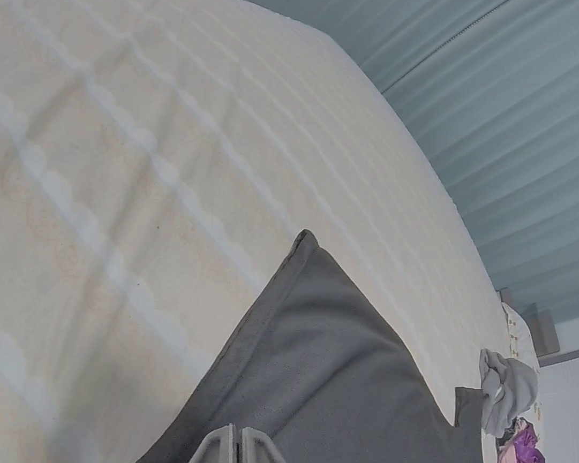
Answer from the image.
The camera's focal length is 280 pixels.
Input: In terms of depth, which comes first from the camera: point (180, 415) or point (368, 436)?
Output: point (180, 415)
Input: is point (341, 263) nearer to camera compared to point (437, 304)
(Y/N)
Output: Y
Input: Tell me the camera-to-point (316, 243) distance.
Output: 26.7cm
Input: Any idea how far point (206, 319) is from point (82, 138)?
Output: 15.0cm
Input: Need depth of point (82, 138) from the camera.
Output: 15.8cm
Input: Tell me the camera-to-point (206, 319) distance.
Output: 16.1cm
